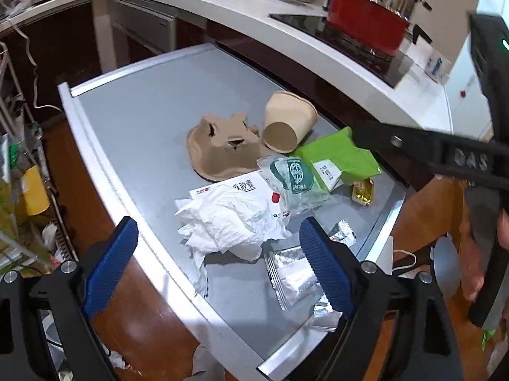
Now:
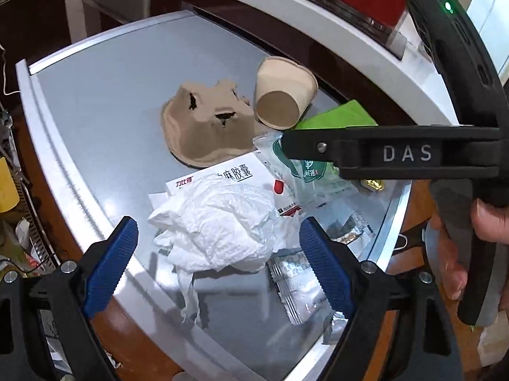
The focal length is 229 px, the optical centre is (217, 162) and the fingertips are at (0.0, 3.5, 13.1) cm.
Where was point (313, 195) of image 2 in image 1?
[298, 203]
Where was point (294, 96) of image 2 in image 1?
[294, 126]
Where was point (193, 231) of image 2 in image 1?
[206, 221]
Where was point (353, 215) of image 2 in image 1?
[339, 222]
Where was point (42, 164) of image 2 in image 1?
[90, 172]
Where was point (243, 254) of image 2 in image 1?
[239, 239]
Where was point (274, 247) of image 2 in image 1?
[264, 237]
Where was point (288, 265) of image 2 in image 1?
[279, 257]
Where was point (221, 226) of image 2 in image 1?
[226, 219]
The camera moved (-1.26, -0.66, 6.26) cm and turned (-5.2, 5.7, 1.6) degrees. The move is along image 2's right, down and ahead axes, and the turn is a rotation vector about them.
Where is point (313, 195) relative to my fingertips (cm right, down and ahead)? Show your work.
Match in image 1: (298, 203)
Lens distortion: small
Without the rotation = (298, 203) rotated by (5.2, -5.7, -1.6) degrees = (273, 179)
Disparity in x = 273 - 313 = -40 px
Pixels from centre = 273 - 217 = 56 px
Depth = (focal length × move right - pixels from centre × move ahead) / disparity = (229 × (-1.26) - 56 × 6.26) / (-40) = (-288.54 - 350.56) / (-40) = -639.1 / (-40) = 16.0 cm
Right of the camera ≈ 7.2 cm
Down from the camera ≈ 2.5 cm
Offset = (right, down, depth) - fingertips = (7.2, 2.5, 16.0) - (0.0, 3.5, 13.1) = (7.2, -1.0, 2.9) cm
Would the fingertips close on that exact spot? no
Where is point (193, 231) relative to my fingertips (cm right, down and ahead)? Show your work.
Match in image 1: (206, 221)
Lens distortion: small
Without the rotation = (206, 221) rotated by (5.2, -5.7, -1.6) degrees = (185, 200)
Disparity in y = 200 - 231 = -31 px
Pixels from centre = 200 - 162 = 38 px
Depth = (focal length × move down - pixels from centre × move ahead) / disparity = (229 × (-0.66) - 38 × 6.26) / (-31) = (-151.14 - 237.88) / (-31) = -389.02 / (-31) = 12.5 cm
Right of the camera ≈ -1.4 cm
Down from the camera ≈ 3.9 cm
Offset = (right, down, depth) - fingertips = (-1.4, 3.9, 12.5) - (0.0, 3.5, 13.1) = (-1.4, 0.4, -0.6) cm
Would the fingertips close on that exact spot? yes
